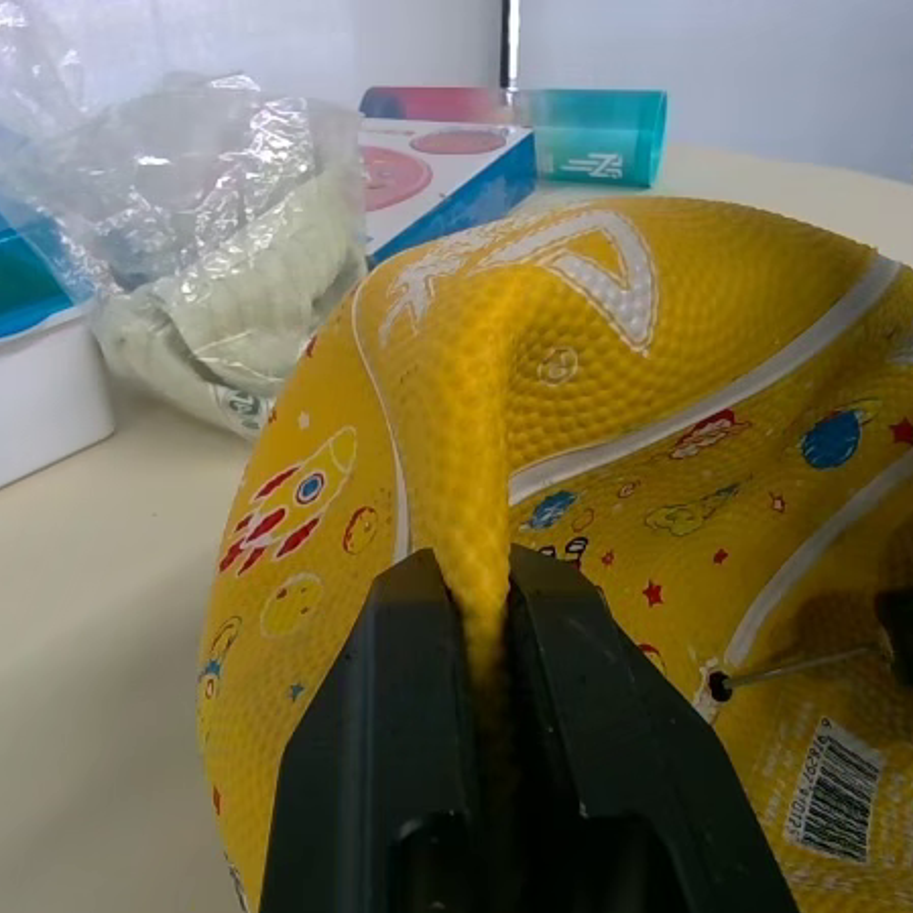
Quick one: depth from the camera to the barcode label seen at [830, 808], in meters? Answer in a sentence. The barcode label seen at [830, 808] appears at a camera distance of 0.157 m.
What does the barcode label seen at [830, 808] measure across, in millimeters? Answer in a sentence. The width across the barcode label seen at [830, 808] works out to 14 mm.
